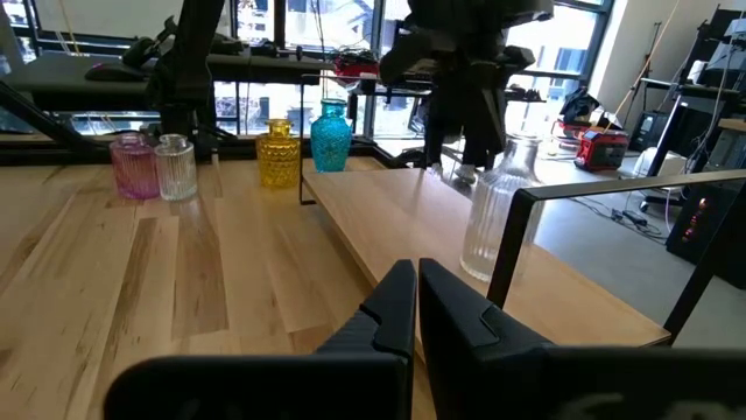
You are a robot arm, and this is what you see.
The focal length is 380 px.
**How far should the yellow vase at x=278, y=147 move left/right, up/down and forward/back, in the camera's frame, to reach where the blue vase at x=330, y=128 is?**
right by 3.0 inches, up by 1.5 inches, forward by 1.8 inches

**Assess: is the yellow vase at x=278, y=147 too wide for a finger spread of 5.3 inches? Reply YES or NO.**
NO

